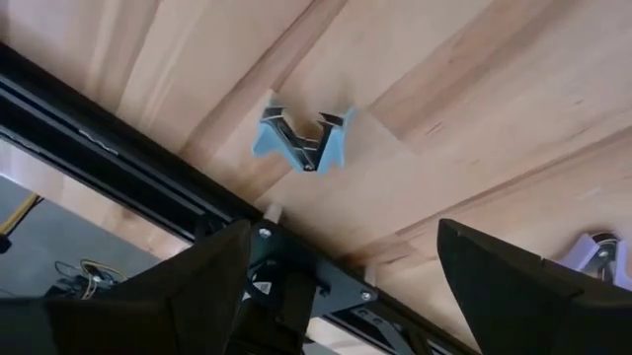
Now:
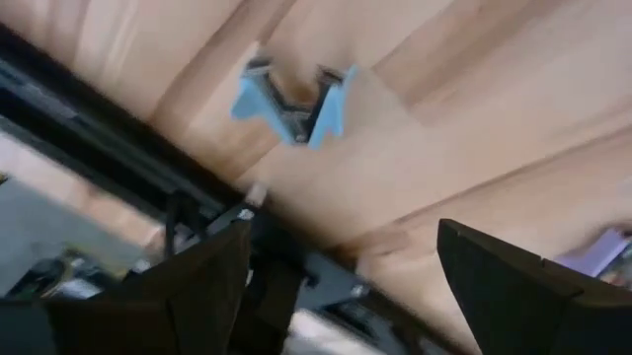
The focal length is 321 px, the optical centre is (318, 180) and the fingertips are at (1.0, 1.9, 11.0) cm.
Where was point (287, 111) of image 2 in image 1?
[297, 147]
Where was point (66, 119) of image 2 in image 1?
[111, 157]
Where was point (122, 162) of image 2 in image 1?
[156, 189]
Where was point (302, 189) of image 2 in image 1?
[313, 207]
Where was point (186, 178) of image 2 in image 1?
[212, 201]
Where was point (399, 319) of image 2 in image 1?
[406, 323]
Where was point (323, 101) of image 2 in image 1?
[327, 139]
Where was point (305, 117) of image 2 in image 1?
[312, 151]
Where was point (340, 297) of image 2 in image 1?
[350, 303]
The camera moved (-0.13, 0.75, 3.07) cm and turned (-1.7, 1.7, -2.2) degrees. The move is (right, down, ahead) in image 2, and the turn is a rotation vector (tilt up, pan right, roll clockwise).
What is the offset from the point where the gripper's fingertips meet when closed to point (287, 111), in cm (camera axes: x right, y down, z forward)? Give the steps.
Same point in image 1: (297, 147)
Lens distortion: small
With the camera's turn undone = (297, 147) rotated by (1.7, -1.7, 2.2) degrees = (289, 136)
Disparity in y = 136 - 111 = 25 px
Pixels from centre = 136 - 180 = -44 px
Depth = (focal length × move down - pixels from centre × move ahead) / disparity = (321 × 0.75 - (-44) × 3.07) / 25 = (240.75 - (-135.08)) / 25 = 375.83 / 25 = 15.0 cm
Right of the camera = (x - centre x) × depth / focal length = (287 - 318) × 15.0 / 321 = -1.4 cm
Down from the camera = (y - centre y) × depth / focal length = (111 - 180) × 15.0 / 321 = -3.2 cm
From the fingertips = (right, down, depth) - fingertips = (-1.4, -3.2, 15.0) - (1.0, 1.9, 11.0) = (-2.4, -5.1, 4.0) cm
Between the fingers? no
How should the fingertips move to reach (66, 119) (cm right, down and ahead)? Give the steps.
Same point in image 1: (111, 157)
Lens distortion: small
With the camera's turn undone = (111, 157) rotated by (1.7, -1.7, 2.2) degrees = (98, 139)
Disparity in x = 98 - 66 = 32 px
Pixels from centre = 98 - 318 = -220 px
Depth = (focal length × move right - pixels from centre × move ahead) / disparity = (321 × (-0.13) - (-220) × 3.07) / 32 = (-41.73 - (-675.4)) / 32 = 633.67 / 32 = 19.8 cm
Right of the camera ≈ -15.8 cm
Down from the camera ≈ -3.8 cm
From the fingertips = (right, down, depth) - fingertips = (-15.8, -3.8, 19.8) - (1.0, 1.9, 11.0) = (-16.8, -5.7, 8.8) cm
Between the fingers? no
